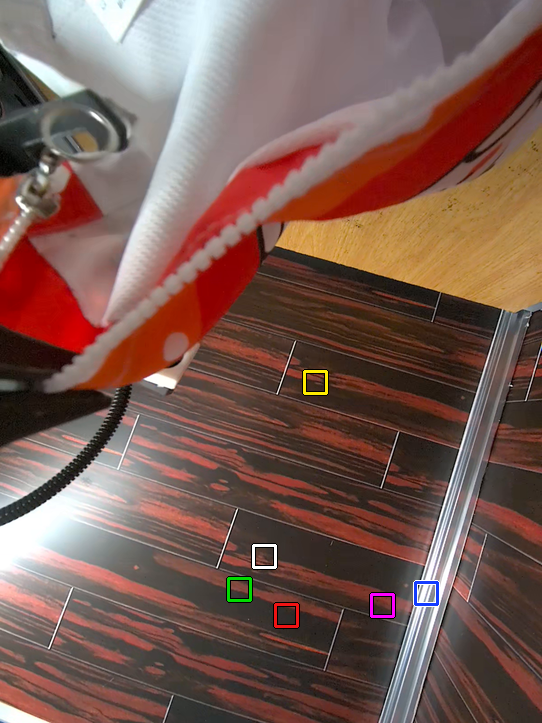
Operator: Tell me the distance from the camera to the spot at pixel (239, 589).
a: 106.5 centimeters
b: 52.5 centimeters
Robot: b
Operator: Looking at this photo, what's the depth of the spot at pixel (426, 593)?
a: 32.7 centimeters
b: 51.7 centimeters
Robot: b
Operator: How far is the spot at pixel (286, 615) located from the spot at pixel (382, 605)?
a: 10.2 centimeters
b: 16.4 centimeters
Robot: b
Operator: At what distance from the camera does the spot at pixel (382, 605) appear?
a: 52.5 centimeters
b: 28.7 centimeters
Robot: a
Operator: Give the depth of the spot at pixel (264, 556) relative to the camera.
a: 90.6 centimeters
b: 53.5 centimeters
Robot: b
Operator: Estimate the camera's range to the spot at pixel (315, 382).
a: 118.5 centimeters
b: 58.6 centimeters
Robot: b
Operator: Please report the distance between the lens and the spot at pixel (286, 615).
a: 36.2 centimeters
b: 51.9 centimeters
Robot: b
